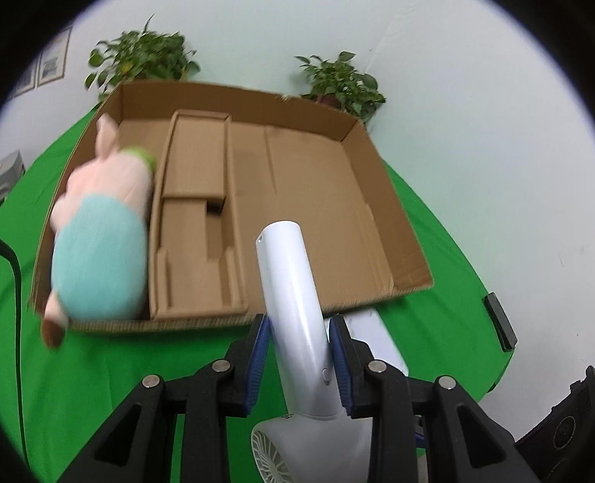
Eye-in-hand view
Q: What's the distance from my viewpoint to the spot at (98, 222)? Round it.
A: 13 cm.
Q: Which is nearer to us in this shot, the spot at (256, 293) or the spot at (159, 129)?
A: The spot at (256, 293).
Q: What's the depth of the spot at (186, 183) in this frame? Round it.
A: 23 cm.
Q: Estimate the extra distance from the camera to the spot at (489, 204) compared with the spot at (318, 284). Round it.
A: 23 cm.
